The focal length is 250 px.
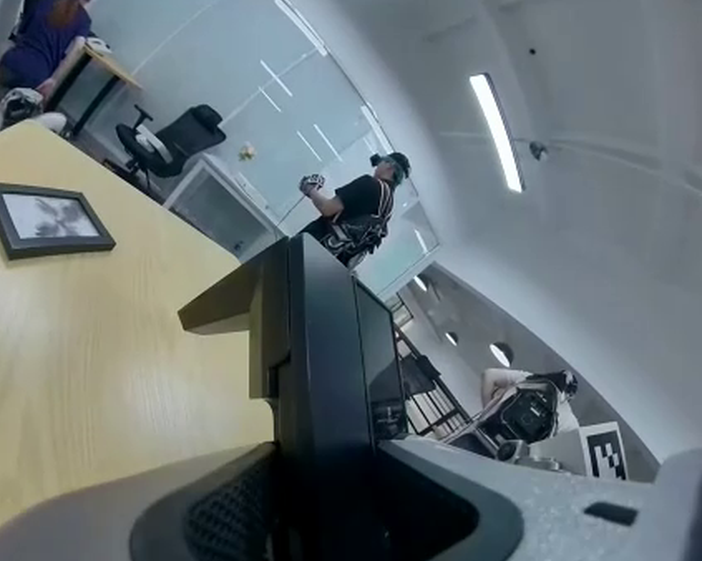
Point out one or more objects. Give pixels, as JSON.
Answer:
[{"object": "black telephone", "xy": [322, 402]}]

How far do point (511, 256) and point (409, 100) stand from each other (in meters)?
2.413

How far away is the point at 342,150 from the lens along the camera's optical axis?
280.9 cm

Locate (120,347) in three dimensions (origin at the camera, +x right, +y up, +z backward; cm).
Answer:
(-23.4, -6.1, -18.7)

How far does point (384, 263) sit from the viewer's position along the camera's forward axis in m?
3.784

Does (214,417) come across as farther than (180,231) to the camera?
No

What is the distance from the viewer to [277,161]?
2.587m

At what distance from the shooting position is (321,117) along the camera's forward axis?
2556mm

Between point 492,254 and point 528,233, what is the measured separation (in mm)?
599

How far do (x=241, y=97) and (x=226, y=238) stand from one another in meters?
1.513

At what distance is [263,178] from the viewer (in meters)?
2.590

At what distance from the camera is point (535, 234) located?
9.902 ft

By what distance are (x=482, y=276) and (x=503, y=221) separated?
36.58 inches

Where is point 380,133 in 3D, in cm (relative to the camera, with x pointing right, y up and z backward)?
(37.9, 176.4, -288.2)

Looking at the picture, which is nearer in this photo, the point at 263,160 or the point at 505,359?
the point at 263,160

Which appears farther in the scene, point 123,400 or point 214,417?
point 214,417

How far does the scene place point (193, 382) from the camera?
247 mm

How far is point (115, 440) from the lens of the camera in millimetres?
121
